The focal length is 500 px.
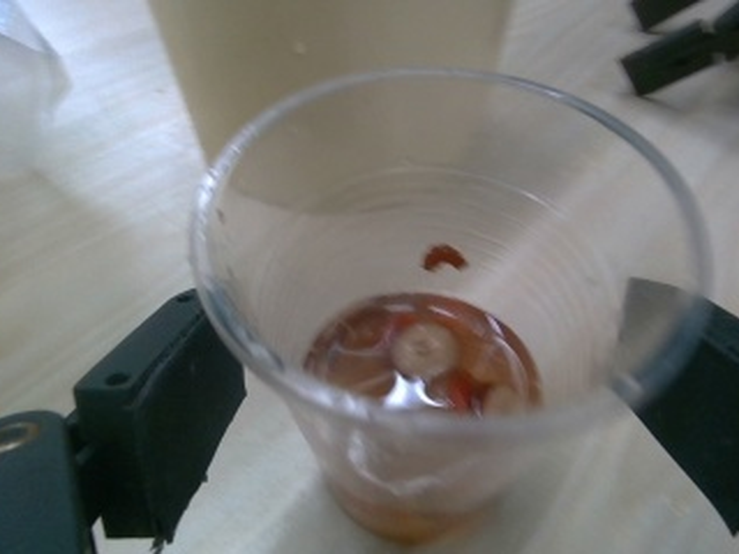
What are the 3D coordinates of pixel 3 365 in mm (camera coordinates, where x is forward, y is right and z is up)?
(162, -117, -29)

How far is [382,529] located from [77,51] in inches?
12.26

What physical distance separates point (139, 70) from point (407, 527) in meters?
0.274

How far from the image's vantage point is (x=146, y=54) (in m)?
0.294

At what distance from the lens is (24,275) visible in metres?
0.185

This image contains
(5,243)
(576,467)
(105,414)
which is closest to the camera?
(105,414)

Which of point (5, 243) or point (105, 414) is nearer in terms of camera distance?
point (105, 414)

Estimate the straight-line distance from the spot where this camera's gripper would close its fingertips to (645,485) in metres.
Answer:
0.084

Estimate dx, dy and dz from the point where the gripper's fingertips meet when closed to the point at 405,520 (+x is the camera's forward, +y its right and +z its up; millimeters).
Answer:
(9, -3, -52)

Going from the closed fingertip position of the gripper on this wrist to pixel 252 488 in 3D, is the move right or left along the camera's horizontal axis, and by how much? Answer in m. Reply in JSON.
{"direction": "left", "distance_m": 0.044}

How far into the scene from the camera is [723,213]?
20.6 centimetres

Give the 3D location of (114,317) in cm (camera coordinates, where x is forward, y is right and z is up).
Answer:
(17.4, -8.8, -1.4)

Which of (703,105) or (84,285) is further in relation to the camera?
(703,105)

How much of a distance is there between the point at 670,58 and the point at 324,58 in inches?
7.20

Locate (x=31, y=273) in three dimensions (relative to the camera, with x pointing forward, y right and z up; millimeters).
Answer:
(187, -125, 1)

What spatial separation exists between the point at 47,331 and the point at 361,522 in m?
0.123

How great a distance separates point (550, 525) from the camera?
130 millimetres

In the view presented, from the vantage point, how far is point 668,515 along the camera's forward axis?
13.1 centimetres

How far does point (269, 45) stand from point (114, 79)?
159 mm

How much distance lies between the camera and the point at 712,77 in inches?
10.88

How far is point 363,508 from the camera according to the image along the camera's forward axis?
0.125 metres

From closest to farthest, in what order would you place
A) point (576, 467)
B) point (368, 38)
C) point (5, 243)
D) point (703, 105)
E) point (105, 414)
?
point (105, 414) → point (576, 467) → point (368, 38) → point (5, 243) → point (703, 105)

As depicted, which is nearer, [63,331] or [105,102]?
[63,331]

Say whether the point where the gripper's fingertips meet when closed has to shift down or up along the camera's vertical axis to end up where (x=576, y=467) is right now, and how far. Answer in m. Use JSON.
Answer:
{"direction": "down", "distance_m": 0.046}

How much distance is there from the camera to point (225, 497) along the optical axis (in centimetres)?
13.6

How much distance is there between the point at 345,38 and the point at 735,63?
0.260m

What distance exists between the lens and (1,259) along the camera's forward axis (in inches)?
7.52
